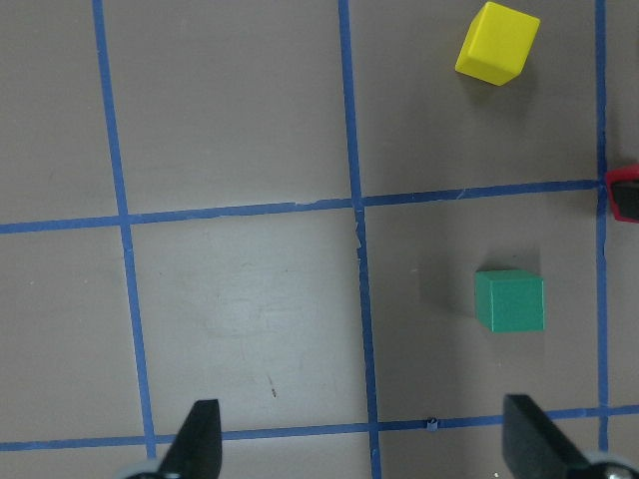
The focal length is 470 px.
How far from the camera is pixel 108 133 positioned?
1.516 feet

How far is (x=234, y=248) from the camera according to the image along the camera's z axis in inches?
18.85

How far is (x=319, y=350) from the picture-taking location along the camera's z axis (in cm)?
49.4

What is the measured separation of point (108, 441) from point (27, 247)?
0.230m

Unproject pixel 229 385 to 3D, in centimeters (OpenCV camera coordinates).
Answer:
(-10.6, 15.9, 50.3)

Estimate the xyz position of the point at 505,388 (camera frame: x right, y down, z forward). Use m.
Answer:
(0.189, 0.159, 0.495)

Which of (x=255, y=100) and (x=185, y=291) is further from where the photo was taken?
(x=185, y=291)

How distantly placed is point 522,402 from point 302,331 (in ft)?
1.224

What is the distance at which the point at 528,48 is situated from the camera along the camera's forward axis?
15.79 inches

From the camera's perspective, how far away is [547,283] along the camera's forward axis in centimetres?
47.5

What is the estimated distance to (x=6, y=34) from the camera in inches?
17.67

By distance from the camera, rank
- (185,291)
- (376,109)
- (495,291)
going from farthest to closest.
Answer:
(185,291)
(376,109)
(495,291)

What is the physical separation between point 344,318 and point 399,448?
0.523 feet

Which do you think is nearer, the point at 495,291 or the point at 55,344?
the point at 495,291

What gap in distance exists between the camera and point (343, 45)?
442 millimetres

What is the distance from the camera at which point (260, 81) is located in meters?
0.450

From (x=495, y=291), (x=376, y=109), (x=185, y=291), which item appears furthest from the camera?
(x=185, y=291)

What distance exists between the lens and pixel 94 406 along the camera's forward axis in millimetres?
512

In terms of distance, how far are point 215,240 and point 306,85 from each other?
179mm

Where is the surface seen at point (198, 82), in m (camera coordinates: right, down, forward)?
(-0.125, -0.151, 0.452)

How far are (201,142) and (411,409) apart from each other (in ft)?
1.165

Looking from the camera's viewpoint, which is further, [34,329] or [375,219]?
[34,329]

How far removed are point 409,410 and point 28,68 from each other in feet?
1.707
